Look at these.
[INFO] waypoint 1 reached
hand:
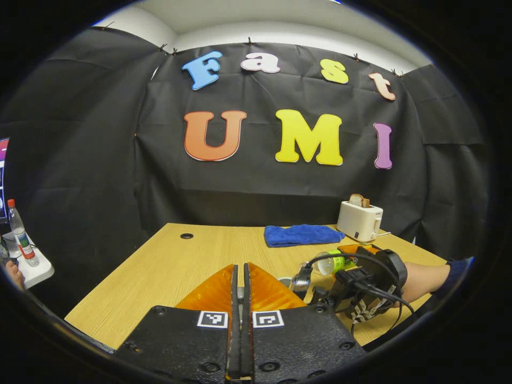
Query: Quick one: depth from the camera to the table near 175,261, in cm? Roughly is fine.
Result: 41 centimetres
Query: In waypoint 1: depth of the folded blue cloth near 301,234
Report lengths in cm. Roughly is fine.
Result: 63 centimetres
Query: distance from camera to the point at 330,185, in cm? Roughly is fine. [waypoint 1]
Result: 76 centimetres
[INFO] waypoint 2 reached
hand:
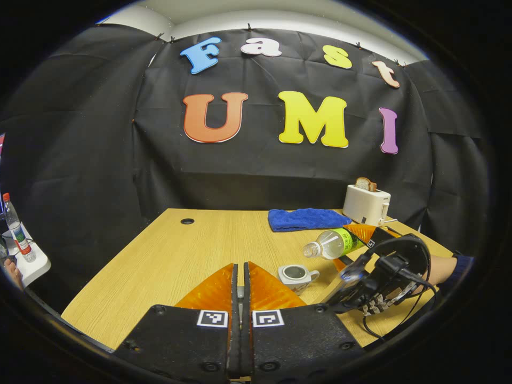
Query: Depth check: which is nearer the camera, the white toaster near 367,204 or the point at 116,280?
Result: The point at 116,280
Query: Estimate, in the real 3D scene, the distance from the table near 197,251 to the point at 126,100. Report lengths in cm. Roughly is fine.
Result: 86 centimetres
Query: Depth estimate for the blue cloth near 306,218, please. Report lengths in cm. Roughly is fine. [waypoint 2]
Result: 61 centimetres
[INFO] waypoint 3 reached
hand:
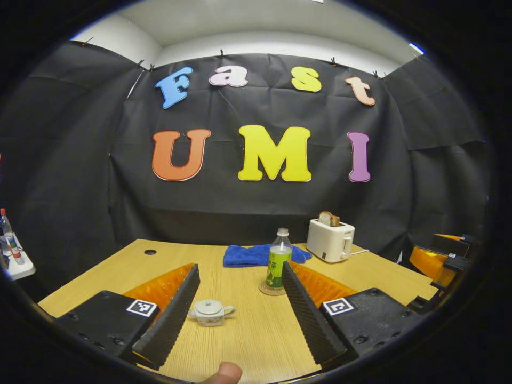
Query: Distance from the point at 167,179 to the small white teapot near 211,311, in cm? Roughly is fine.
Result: 69 centimetres
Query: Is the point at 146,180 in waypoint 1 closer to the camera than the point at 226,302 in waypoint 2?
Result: No
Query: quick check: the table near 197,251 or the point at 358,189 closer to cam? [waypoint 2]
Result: The table near 197,251
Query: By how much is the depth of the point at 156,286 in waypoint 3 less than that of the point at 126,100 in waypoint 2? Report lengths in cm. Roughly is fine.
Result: 46 centimetres
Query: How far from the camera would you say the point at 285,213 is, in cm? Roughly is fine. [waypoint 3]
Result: 75 centimetres
